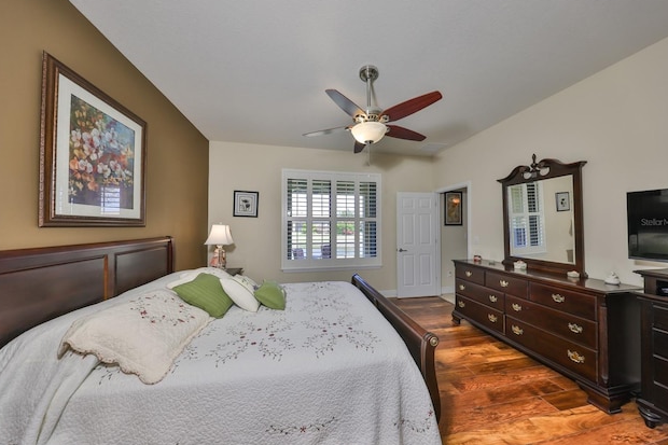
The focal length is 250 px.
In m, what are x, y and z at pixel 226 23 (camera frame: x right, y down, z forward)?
(-0.73, -1.35, 1.68)

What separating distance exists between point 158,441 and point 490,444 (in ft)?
6.03

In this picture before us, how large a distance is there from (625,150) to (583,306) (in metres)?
1.37

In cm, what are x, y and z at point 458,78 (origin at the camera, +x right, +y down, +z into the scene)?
(117, -135, 232)

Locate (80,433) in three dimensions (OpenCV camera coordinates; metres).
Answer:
(-1.05, 0.88, 1.03)

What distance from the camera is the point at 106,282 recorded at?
5.55ft

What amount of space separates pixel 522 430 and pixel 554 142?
8.86ft

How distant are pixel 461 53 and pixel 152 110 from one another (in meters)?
2.82

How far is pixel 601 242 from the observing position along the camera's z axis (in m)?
2.26

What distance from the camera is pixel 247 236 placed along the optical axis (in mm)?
4111

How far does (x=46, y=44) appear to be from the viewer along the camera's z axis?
138 cm

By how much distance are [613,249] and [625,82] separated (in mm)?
1418

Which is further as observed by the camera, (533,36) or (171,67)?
(171,67)

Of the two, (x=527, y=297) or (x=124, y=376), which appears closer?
(x=124, y=376)

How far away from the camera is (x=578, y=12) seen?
1604 millimetres

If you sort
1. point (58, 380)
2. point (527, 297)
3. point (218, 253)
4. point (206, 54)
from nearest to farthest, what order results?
point (58, 380) < point (206, 54) < point (527, 297) < point (218, 253)

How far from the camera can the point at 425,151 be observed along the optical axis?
4.46 metres

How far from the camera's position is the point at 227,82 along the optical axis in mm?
2372

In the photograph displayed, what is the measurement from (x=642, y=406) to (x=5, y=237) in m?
3.91

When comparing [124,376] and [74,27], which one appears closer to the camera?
[124,376]

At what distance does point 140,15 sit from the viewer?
1.62 m

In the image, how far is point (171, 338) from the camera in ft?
4.29

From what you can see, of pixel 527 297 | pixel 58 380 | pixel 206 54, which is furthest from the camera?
pixel 527 297
